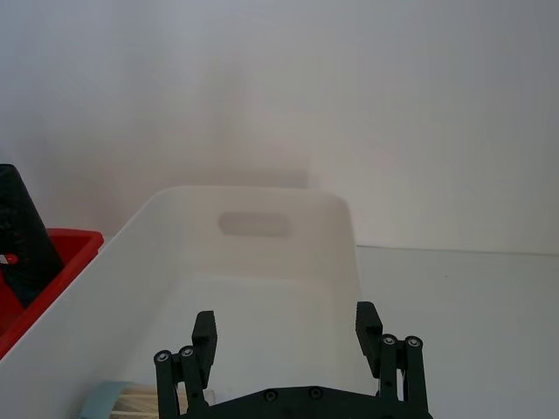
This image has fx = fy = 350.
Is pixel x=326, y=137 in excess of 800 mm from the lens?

nope

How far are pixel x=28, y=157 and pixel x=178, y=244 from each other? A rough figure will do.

24 cm

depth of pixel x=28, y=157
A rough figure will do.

44 cm

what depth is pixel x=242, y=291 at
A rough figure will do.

38 cm

